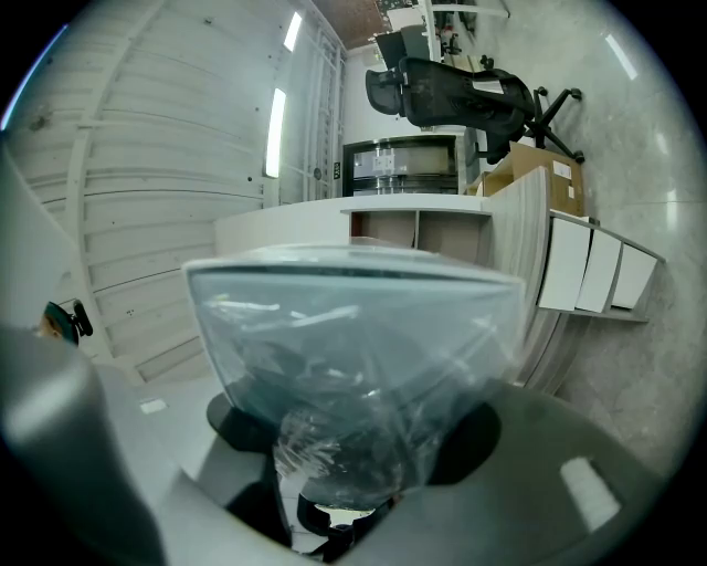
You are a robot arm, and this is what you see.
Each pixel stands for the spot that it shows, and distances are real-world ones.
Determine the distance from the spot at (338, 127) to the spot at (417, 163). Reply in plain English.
Measured in 3D, the distance from the spot at (338, 127) to the spot at (417, 163) is 71.7 inches.
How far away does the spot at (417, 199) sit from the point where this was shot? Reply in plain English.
The photo places the spot at (417, 199) at a depth of 26.5 inches.
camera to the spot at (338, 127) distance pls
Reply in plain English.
The camera sees the spot at (338, 127) at a depth of 110.3 inches.
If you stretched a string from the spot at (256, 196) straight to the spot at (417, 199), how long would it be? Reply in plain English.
distance from the spot at (256, 196) to the spot at (417, 199) is roughly 78.5 inches
